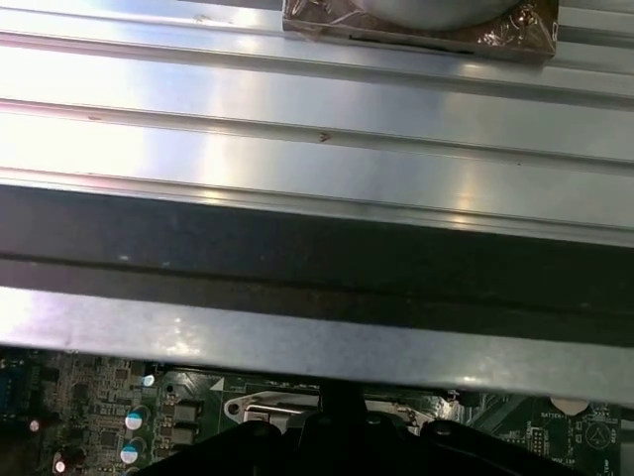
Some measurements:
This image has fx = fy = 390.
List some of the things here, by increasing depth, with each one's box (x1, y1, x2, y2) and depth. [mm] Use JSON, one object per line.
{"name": "green motherboard", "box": [0, 349, 621, 476], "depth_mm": 186}
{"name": "brown box", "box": [283, 0, 559, 62], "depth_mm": 222}

